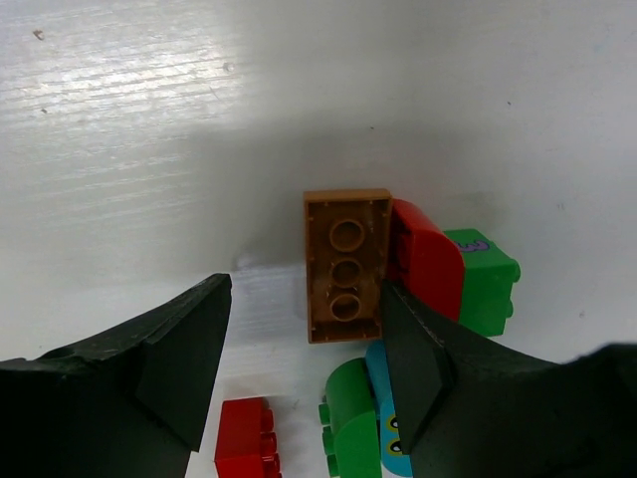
Please identify which of pixel (600, 309) and the orange-brown brick at pixel (346, 265) is nearest the camera. Answer: The orange-brown brick at pixel (346, 265).
Order the red studded brick at pixel (248, 443) and the green brick at pixel (483, 280) by distance to the camera: which is closest? Answer: The green brick.
How far off is pixel (128, 129) from whoever took this picture? Answer: ~13.4 centimeters.
Camera distance of pixel (138, 260)? Answer: ~15.4 centimeters.
Estimate the real-world distance between the red studded brick at pixel (248, 443) and pixel (336, 42). Answer: ~16.2 centimeters.
how far away is pixel (315, 234) from the camera in this shot Answer: ~14.5 centimeters.
